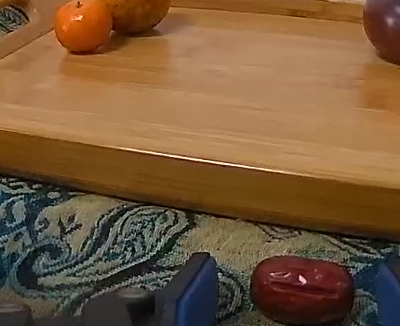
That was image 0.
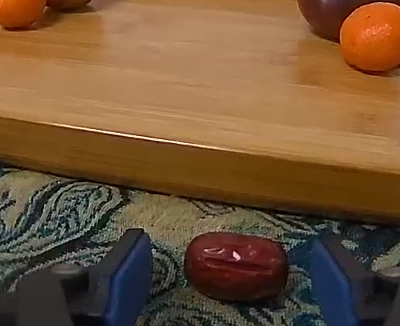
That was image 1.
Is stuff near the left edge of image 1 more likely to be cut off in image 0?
no
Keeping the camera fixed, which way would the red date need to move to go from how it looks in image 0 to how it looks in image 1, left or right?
left
